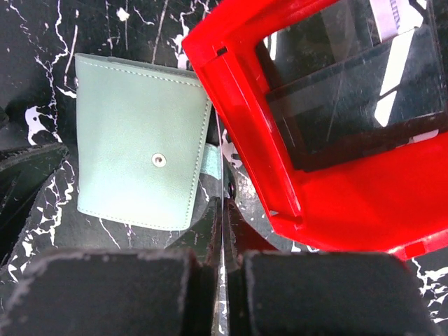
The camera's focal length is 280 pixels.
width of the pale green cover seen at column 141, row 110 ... 8.1 cm
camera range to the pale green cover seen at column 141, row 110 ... 16.4 cm
